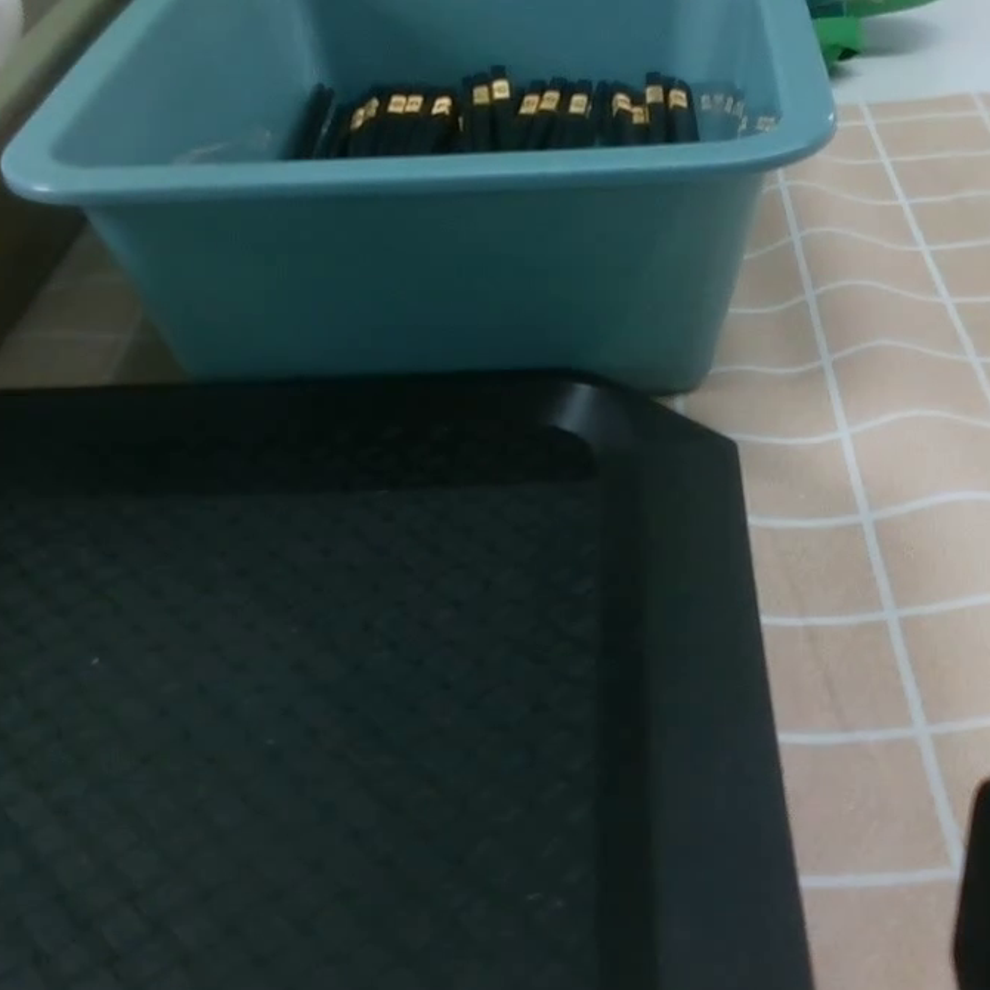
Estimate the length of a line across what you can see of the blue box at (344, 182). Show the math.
Real size ≈ 20.1 cm
Opposite edges: (8, 182), (761, 182)
Size in the image = 761 - 8 = 753 px
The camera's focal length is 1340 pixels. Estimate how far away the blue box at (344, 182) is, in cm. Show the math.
Distance = focal length × real size / size in the image = 1340 × 20.1 / 753 = 35.8 cm
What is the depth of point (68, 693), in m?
0.325
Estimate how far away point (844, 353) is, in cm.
43.5
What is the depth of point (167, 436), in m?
0.401
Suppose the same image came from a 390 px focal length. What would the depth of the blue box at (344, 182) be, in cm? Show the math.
Distance = focal length × real size / size in the image = 390 × 20.1 / 753 = 10.4 cm
